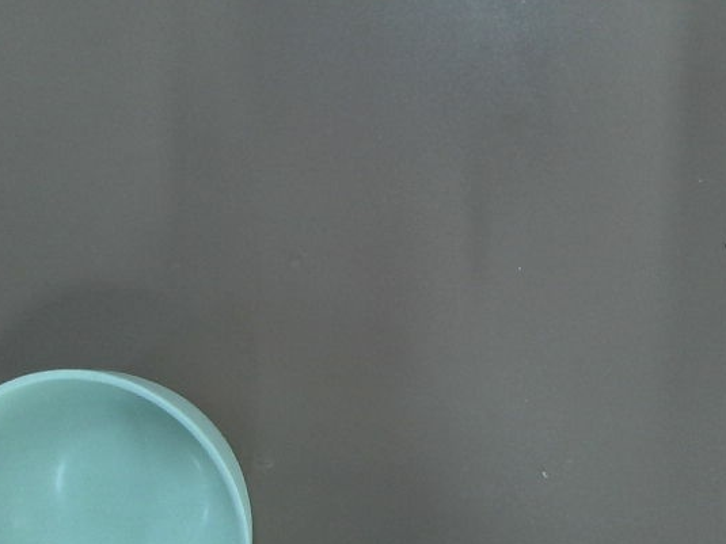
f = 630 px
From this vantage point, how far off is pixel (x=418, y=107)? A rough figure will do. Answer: 274 mm
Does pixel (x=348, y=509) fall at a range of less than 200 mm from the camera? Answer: no
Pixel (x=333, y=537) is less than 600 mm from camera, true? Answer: yes
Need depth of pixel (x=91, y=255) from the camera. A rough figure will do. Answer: 288 mm
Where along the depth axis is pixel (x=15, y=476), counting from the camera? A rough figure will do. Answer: 279 mm
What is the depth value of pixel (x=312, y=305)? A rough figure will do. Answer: 281 mm
